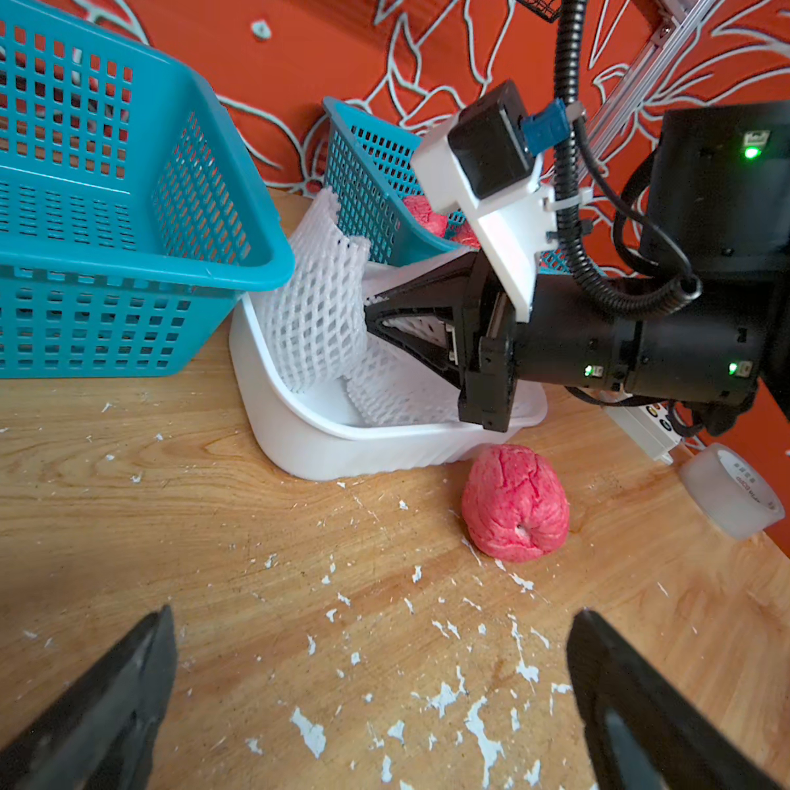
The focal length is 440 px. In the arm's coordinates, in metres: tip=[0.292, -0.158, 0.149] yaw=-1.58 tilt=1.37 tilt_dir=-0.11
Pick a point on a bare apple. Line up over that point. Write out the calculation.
Bare apple: at (515, 503)
Where the gripper would land: (223, 775)
Gap right in the picture ~ 0.138 m
Gap up in the picture ~ 0.127 m
Picture right, in the arm's axes = (cos(yaw), sin(yaw)) = (cos(-1.58), sin(-1.58)) = (-0.009, -1.000)
Picture up, in the arm's axes = (-sin(yaw), cos(yaw)) = (1.000, -0.009)
Move = gap right * picture right + gap up * picture up = 0.138 * (-0.009, -1.000) + 0.127 * (1.000, -0.009) = (0.126, -0.139) m
Target = tip + move = (0.292, -0.158) + (0.126, -0.139) = (0.418, -0.297) m
Length of the move = sqrt(0.126**2 + (-0.139)**2) = 0.188 m
Lined up to begin with (within 0.02 m)? 0.188 >= 0.02, so no
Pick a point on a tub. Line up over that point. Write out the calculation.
Tub: at (351, 444)
Where the gripper would land: (223, 775)
Gap right in the picture ~ 0.025 m
Gap up in the picture ~ 0.128 m
Picture right, in the arm's axes = (cos(yaw), sin(yaw)) = (cos(-1.58), sin(-1.58)) = (-0.009, -1.000)
Picture up, in the arm's axes = (-sin(yaw), cos(yaw)) = (1.000, -0.009)
Move = gap right * picture right + gap up * picture up = 0.025 * (-0.009, -1.000) + 0.128 * (1.000, -0.009) = (0.128, -0.026) m
Target = tip + move = (0.292, -0.158) + (0.128, -0.026) = (0.420, -0.184) m
Length of the move = sqrt(0.128**2 + (-0.026)**2) = 0.131 m
Lined up to begin with (within 0.02 m)? 0.131 >= 0.02, so no
